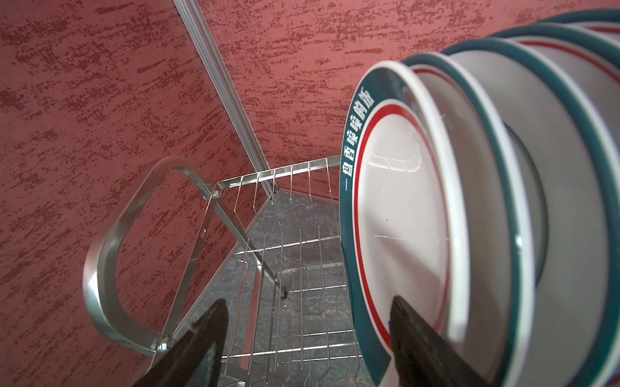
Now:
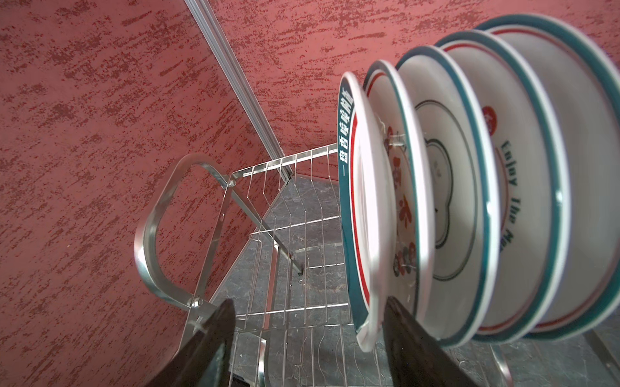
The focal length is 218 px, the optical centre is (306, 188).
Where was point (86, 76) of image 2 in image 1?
[44, 62]
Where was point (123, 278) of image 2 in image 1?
[70, 304]
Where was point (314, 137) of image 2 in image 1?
[302, 151]
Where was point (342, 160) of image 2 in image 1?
[344, 172]
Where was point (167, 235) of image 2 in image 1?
[131, 252]
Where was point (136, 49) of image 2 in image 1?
[111, 40]
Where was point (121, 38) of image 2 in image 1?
[94, 26]
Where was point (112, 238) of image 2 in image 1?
[60, 255]
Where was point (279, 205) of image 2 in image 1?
[261, 221]
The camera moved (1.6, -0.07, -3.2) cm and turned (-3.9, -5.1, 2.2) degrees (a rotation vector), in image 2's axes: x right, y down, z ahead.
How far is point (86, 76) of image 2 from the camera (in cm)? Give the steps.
Match in image 1: (44, 62)
Lens distortion: small, but non-square pixels can throw off triangulation
Estimated depth ~ 36.6 cm
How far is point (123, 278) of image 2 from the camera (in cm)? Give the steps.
Match in image 1: (70, 304)
Lens distortion: small, but non-square pixels can throw off triangulation
Estimated depth ~ 45.7 cm
